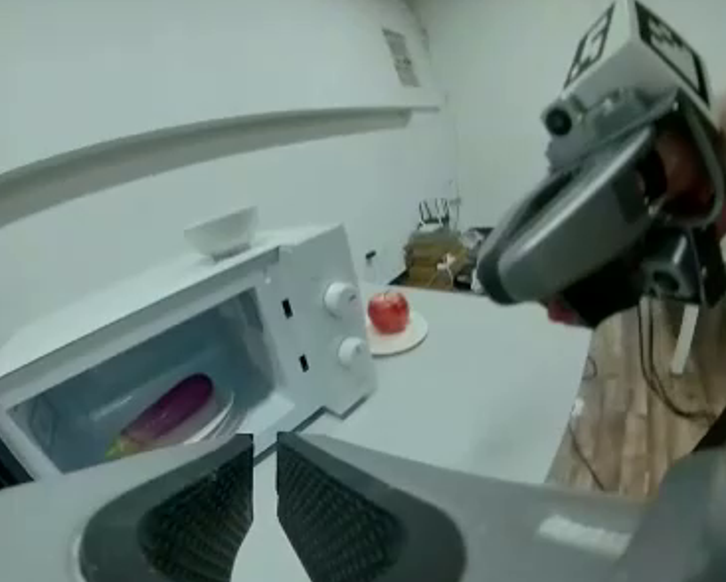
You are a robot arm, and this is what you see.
**depth from camera for the spot at pixel (x=105, y=276)
A rough figure will do.**
36 inches

**Note to self: check how much farther the spot at pixel (x=121, y=224) is from the camera than the spot at pixel (x=384, y=321). A rough figure will do.**
14 inches

**I'd like to know the distance between the spot at pixel (x=392, y=428) and the purple eggplant at (x=171, y=406). A rough figure will do.**
12 inches

